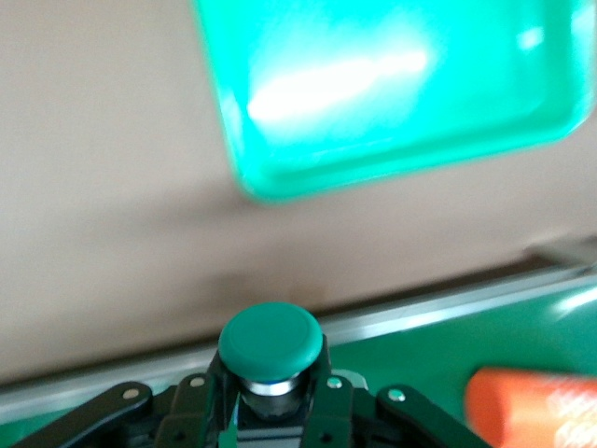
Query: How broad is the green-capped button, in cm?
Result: 3.7 centimeters
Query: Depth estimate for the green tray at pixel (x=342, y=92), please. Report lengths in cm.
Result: 26.2 centimeters
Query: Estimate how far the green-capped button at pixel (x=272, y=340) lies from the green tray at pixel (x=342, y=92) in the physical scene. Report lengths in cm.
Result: 19.7 centimeters
